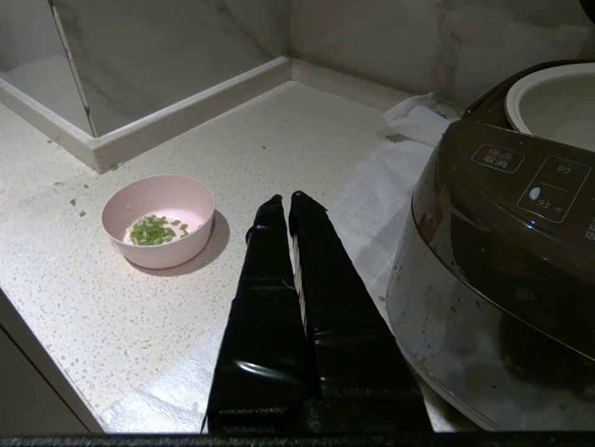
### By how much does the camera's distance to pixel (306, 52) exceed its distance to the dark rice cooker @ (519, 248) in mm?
551

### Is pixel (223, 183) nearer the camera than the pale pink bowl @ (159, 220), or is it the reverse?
pale pink bowl @ (159, 220)

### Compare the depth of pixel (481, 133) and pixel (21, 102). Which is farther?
pixel (21, 102)

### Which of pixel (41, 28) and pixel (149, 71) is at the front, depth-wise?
pixel (41, 28)

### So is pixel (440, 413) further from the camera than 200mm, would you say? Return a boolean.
True

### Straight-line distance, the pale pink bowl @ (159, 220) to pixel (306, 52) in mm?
455

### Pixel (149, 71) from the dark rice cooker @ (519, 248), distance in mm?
508

